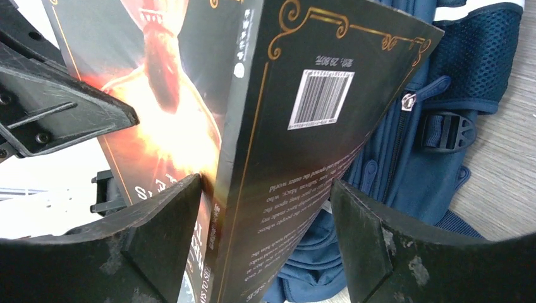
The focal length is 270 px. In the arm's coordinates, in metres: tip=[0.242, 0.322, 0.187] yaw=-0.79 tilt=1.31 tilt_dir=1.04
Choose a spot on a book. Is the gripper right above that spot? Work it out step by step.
Book: pixel (261, 82)
Going straight down, the gripper lands at: (263, 183)
Offset right in the image ~ 0.044 m
Offset up in the image ~ 0.022 m
Image right, in the arm's axes = (cos(yaw), sin(yaw)) = (cos(-0.79), sin(-0.79)) = (0.704, -0.710)
Image up, in the arm's axes = (-sin(yaw), cos(yaw)) = (0.710, 0.704)
Move = offset right * image right + offset up * image up = 0.044 * (0.704, -0.710) + 0.022 * (0.710, 0.704) = (0.047, -0.016) m
Goal = tip + move = (0.242, 0.322) + (0.047, -0.016) = (0.289, 0.306) m
Length of the move = sqrt(0.047**2 + (-0.016)**2) = 0.050 m
Lined up (within 0.02 m)? 0.050 >= 0.02, so no
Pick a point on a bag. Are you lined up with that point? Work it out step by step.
Bag: pixel (408, 170)
Going straight down, the gripper lands at: (263, 183)
Offset right in the image ~ 0.038 m
Offset up in the image ~ 0.024 m
Image right, in the arm's axes = (cos(yaw), sin(yaw)) = (cos(-0.79), sin(-0.79)) = (0.704, -0.710)
Image up, in the arm's axes = (-sin(yaw), cos(yaw)) = (0.710, 0.704)
Move = offset right * image right + offset up * image up = 0.038 * (0.704, -0.710) + 0.024 * (0.710, 0.704) = (0.044, -0.010) m
Goal = tip + move = (0.242, 0.322) + (0.044, -0.010) = (0.286, 0.312) m
Length of the move = sqrt(0.044**2 + (-0.010)**2) = 0.045 m
Lined up (within 0.02 m)? 0.045 >= 0.02, so no
